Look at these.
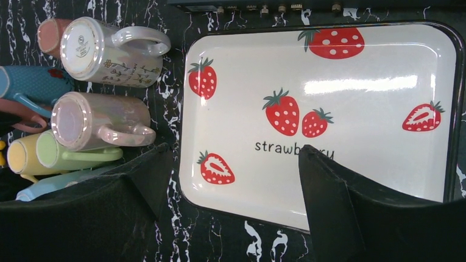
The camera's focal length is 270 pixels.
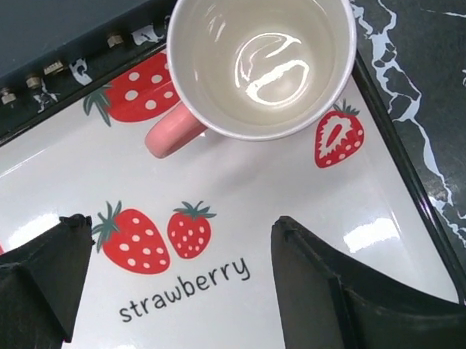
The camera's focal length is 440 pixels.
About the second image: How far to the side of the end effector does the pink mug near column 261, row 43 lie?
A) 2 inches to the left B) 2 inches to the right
B
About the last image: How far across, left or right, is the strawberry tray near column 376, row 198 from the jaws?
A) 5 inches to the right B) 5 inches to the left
A
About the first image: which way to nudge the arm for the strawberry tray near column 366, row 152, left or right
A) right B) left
A
